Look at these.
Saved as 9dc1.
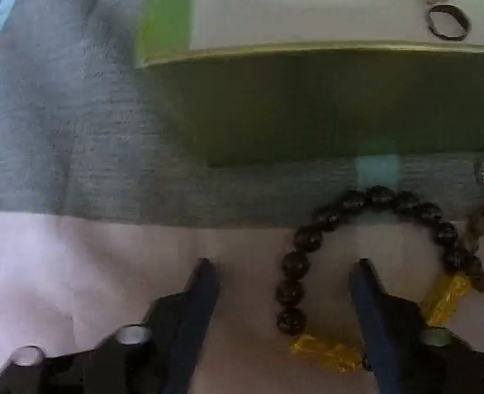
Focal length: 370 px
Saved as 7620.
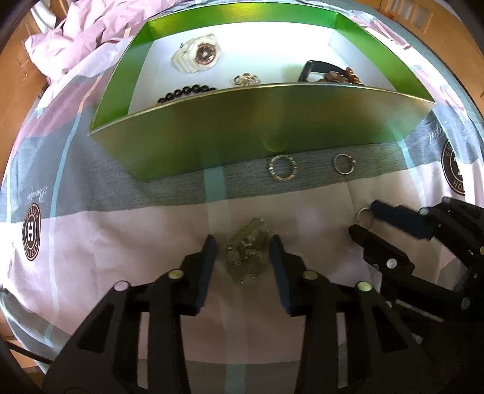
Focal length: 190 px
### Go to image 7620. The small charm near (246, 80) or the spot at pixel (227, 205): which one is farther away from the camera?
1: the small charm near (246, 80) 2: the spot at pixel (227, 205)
1

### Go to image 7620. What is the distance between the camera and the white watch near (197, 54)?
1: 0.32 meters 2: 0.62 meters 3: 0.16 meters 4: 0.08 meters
3

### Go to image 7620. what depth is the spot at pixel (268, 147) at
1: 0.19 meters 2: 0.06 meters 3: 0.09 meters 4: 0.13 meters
4

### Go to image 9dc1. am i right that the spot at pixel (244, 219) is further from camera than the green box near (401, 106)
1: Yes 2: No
1

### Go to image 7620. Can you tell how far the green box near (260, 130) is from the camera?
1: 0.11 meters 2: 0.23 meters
1

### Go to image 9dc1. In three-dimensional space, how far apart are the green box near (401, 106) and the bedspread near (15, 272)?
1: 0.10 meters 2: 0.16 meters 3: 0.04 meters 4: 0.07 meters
2

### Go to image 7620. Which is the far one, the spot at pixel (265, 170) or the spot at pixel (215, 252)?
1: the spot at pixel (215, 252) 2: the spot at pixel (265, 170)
2

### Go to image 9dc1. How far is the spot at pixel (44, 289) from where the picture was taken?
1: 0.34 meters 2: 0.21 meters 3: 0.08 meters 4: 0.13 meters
4

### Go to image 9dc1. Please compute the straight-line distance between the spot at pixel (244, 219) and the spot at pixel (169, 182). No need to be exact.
0.03 meters

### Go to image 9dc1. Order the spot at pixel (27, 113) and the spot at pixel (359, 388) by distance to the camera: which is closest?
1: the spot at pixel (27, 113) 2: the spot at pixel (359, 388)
2

